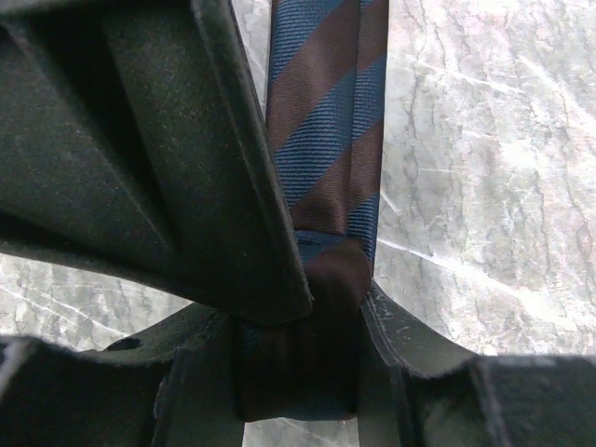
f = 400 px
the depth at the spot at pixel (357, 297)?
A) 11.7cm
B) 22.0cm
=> A
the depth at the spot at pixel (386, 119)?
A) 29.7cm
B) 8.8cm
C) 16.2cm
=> C
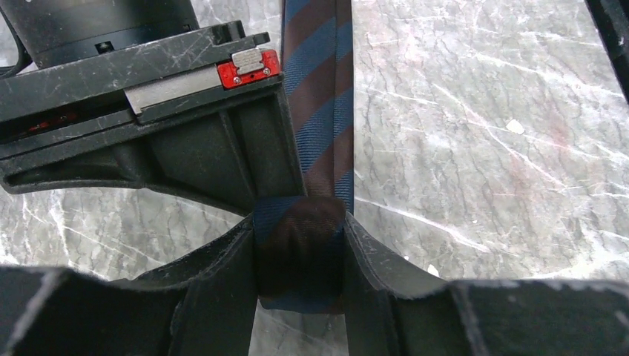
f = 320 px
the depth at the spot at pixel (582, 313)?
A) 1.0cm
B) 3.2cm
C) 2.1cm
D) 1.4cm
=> B
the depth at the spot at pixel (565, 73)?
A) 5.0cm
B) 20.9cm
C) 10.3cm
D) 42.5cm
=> B
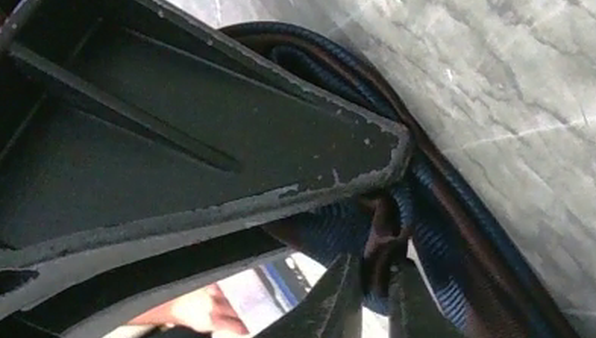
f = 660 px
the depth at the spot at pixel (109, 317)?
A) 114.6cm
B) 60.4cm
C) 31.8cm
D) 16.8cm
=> D
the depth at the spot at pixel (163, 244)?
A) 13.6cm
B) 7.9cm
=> A
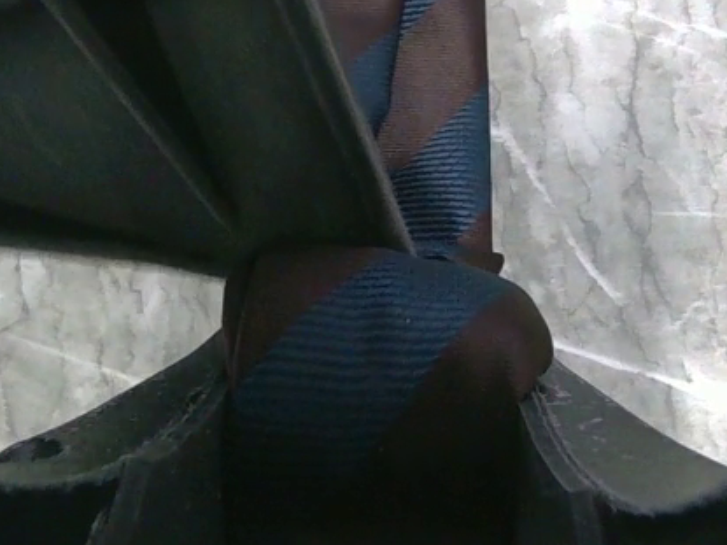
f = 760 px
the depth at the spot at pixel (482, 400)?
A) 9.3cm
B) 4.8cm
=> A
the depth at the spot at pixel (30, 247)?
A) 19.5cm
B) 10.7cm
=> B
